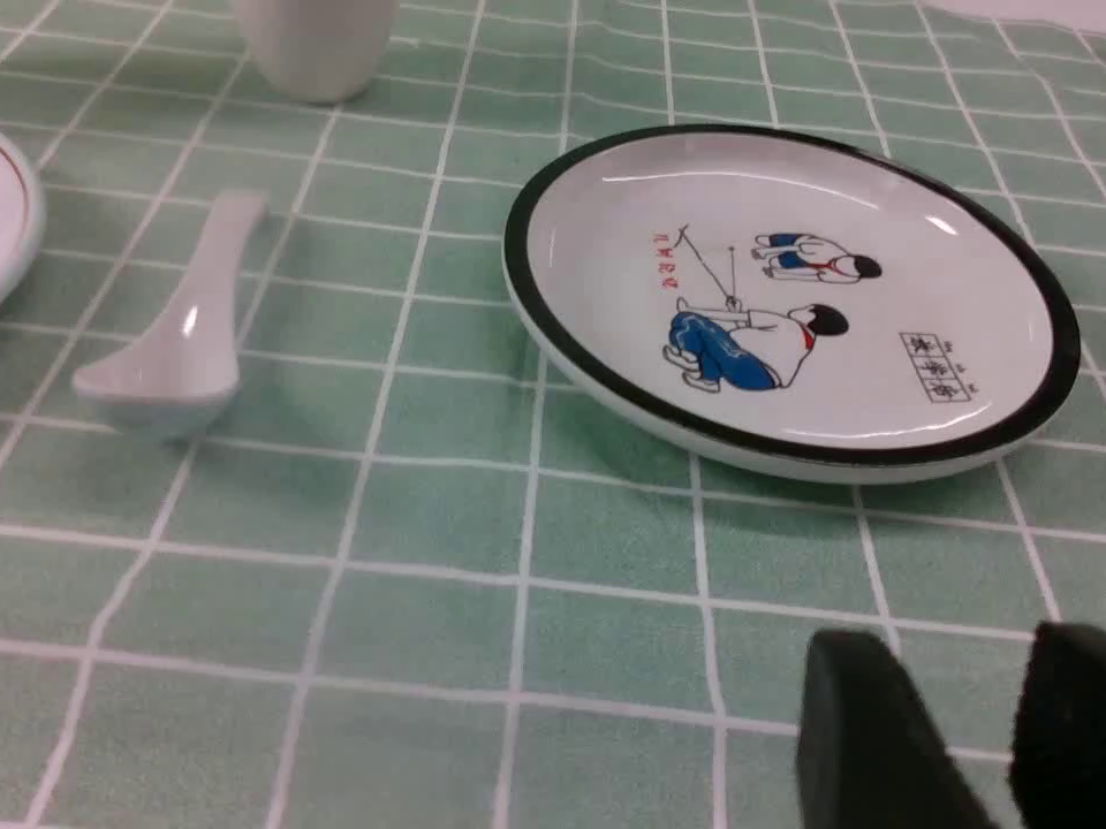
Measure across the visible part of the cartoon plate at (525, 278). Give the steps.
True span: about 19.4 cm
Edge pixels: (507, 219), (1070, 390)
Span in pixels = sqrt((1070 - 507)^2 + (390 - 219)^2) = 588 px
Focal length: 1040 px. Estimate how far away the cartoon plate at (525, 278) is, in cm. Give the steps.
Depth = focal length * true span / span in pixels = 1040 * 19.4 / 588 = 34.3 cm
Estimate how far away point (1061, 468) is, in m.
0.34
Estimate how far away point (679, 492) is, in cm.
31.2
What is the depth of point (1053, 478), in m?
0.34
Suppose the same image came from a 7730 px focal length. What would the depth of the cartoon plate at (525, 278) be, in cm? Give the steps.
Depth = focal length * true span / span in pixels = 7730 * 19.4 / 588 = 255.0 cm
